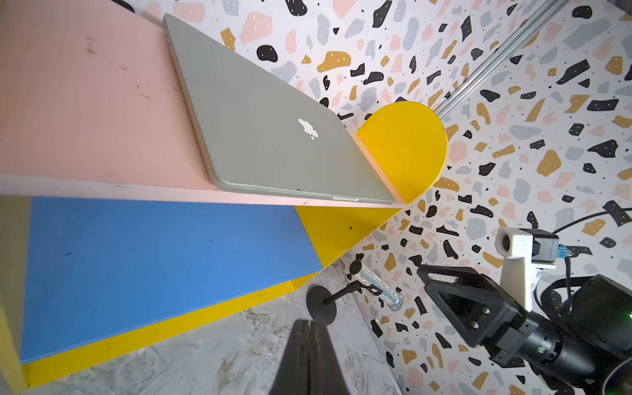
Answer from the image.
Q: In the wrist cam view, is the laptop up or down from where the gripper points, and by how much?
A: Up by 3.9 centimeters
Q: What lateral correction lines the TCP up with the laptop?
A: Left by 3.3 centimeters
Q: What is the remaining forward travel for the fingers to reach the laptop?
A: 15.5 centimeters
